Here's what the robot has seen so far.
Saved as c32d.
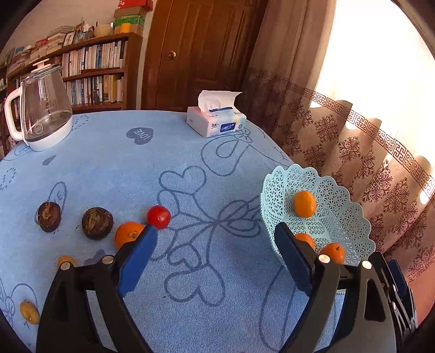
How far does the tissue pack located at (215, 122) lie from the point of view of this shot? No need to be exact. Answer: It's 36 centimeters away.
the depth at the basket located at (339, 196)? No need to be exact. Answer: The depth is 24 centimeters.
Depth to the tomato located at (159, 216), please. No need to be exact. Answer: About 18 centimeters from the camera.
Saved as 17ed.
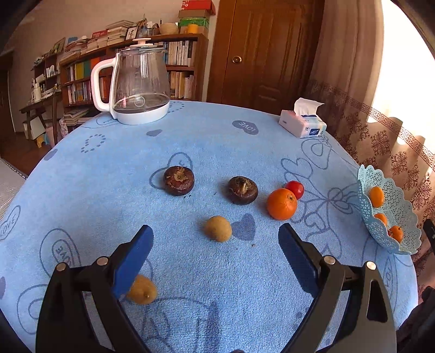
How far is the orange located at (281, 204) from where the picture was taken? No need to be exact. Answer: The orange located at (281, 204) sits about 18 centimeters away.
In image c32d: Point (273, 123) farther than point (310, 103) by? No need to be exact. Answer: Something like 36 centimeters.
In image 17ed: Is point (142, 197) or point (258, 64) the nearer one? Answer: Point (142, 197) is closer to the camera.
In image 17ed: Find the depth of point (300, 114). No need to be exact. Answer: Roughly 39 centimeters.
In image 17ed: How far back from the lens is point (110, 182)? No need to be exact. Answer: I'd estimate 20 centimeters.
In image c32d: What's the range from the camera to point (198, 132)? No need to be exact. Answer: 38 centimeters.
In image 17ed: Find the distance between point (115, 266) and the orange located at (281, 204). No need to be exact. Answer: About 17 centimeters apart.
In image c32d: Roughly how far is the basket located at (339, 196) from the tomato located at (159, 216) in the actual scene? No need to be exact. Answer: Roughly 30 centimeters.
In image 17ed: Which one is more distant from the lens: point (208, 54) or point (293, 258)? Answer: Point (208, 54), it's more distant.
